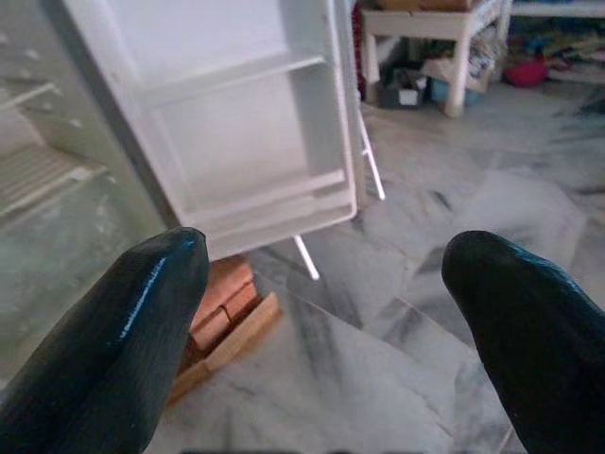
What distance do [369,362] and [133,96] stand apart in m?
0.72

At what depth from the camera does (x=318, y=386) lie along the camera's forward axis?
0.85 m

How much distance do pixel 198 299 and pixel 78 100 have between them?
707 mm

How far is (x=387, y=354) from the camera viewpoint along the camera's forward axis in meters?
0.89

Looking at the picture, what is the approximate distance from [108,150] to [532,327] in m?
0.80

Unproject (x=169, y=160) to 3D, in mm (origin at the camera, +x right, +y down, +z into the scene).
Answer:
(-248, -123, 701)

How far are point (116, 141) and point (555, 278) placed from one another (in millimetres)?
738

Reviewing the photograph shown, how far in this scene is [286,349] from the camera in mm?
929

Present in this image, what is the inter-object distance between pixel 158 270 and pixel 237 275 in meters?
0.84

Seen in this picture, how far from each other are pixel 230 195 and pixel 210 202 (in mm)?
44

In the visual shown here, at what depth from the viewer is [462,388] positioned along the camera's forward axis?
812 mm

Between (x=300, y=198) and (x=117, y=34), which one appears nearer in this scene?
(x=117, y=34)

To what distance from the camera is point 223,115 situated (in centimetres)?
69.5

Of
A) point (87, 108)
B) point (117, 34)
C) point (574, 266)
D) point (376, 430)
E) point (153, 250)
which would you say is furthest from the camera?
point (574, 266)

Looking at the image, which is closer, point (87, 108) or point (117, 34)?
point (117, 34)

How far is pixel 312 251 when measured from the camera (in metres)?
1.16

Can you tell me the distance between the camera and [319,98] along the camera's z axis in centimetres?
67.4

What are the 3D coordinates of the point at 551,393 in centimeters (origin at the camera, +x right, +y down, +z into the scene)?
(4.2, 2.9, 6.5)

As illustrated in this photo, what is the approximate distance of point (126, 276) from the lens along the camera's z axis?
69mm

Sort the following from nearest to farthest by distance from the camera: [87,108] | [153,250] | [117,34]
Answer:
[153,250], [117,34], [87,108]

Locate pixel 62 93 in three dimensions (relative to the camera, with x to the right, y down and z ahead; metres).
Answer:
(-0.428, -0.238, 0.671)

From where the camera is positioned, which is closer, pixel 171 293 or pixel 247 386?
pixel 171 293

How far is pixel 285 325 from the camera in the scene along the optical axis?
3.205ft
